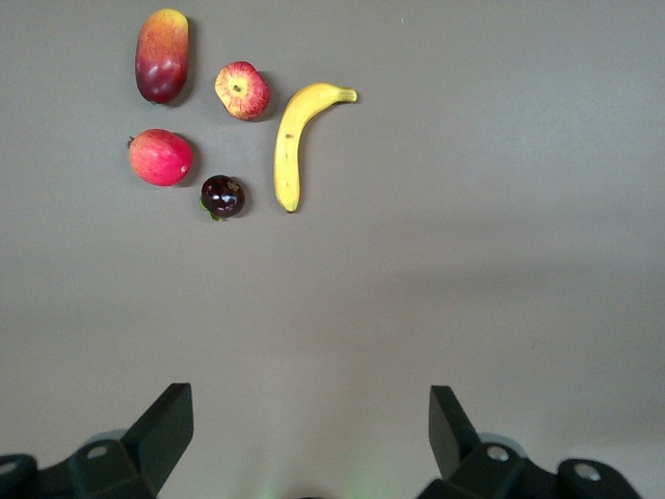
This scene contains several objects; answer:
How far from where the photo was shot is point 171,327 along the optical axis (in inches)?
25.44

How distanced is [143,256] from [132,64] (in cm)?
27.9

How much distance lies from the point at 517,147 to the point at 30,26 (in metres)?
0.714

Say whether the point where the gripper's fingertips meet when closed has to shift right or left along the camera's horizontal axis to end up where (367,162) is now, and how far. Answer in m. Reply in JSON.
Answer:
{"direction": "right", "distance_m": 0.057}

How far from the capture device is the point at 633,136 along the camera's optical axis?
58.3cm

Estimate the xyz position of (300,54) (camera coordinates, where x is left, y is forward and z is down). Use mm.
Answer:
(50, 568, -282)

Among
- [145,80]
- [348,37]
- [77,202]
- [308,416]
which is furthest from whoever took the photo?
[308,416]

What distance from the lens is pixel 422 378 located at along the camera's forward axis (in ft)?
2.165

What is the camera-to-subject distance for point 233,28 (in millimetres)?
561

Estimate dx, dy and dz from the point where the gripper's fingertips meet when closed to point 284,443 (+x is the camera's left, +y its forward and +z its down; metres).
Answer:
(0.078, 0.521, 0.261)

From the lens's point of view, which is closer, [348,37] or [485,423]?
[348,37]

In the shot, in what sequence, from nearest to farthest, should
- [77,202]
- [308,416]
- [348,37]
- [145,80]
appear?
[145,80] < [348,37] < [77,202] < [308,416]

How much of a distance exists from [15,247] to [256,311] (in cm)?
38.7

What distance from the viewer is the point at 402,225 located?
61.2 cm

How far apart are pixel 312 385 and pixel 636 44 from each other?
0.694 meters

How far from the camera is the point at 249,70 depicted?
51.5cm

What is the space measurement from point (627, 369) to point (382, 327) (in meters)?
0.408

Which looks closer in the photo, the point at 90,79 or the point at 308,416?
the point at 90,79

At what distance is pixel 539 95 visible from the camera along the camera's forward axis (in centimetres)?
57.4

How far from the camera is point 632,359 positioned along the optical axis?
0.650 meters

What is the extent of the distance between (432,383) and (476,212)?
285 mm

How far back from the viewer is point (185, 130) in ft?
1.929

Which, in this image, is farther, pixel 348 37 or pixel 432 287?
pixel 432 287

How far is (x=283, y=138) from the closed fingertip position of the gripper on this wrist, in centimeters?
44.7

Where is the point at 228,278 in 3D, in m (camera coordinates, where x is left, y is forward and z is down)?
(0.168, 0.629, 0.038)

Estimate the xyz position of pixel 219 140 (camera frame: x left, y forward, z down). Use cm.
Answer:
(17.1, 59.1, -16.6)

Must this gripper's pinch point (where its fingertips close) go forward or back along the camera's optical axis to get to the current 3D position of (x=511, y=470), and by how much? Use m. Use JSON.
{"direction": "back", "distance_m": 0.066}
